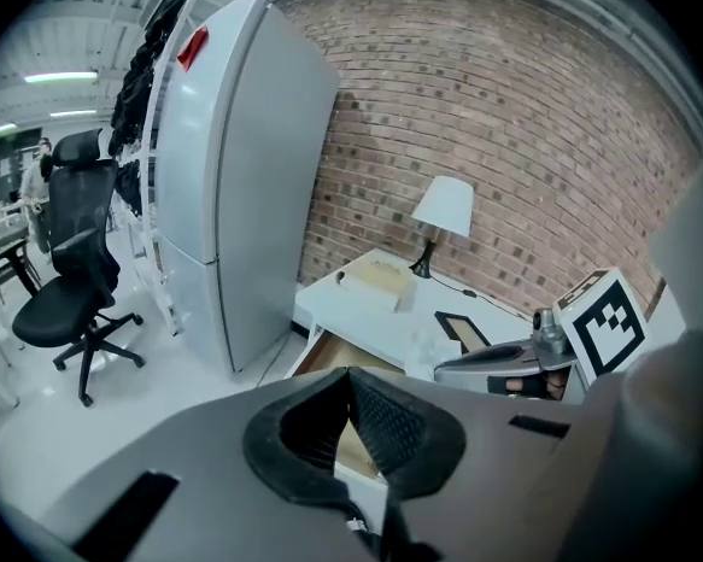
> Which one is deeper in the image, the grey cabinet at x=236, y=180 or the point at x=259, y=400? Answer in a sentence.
From the camera's viewpoint, the farther of the point at x=259, y=400 and the grey cabinet at x=236, y=180 is the grey cabinet at x=236, y=180.
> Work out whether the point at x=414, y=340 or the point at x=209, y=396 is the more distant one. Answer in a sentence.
Looking at the point at x=414, y=340 and the point at x=209, y=396, the one further back is the point at x=209, y=396.
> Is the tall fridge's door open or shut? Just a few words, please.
It's shut
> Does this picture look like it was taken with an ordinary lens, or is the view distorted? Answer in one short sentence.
The view is strongly distorted, like a fisheye lens, with dark corners.
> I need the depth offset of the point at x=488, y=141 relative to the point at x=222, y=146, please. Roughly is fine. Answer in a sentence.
The additional distance from the camera to the point at x=488, y=141, beyond the point at x=222, y=146, is 18 centimeters.
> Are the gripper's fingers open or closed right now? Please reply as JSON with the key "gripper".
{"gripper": "closed"}
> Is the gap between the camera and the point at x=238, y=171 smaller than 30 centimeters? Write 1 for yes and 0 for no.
0
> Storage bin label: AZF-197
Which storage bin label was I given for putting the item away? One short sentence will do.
The storage bin label is AZF-197.
